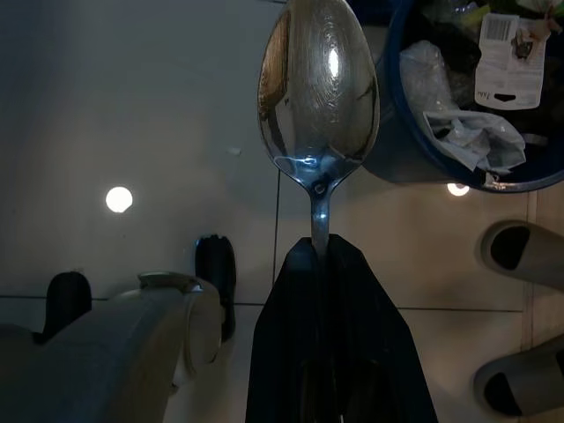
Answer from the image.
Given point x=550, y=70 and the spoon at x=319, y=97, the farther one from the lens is point x=550, y=70.
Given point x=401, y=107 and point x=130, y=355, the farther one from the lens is point x=401, y=107.
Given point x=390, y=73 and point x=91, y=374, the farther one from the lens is point x=390, y=73.
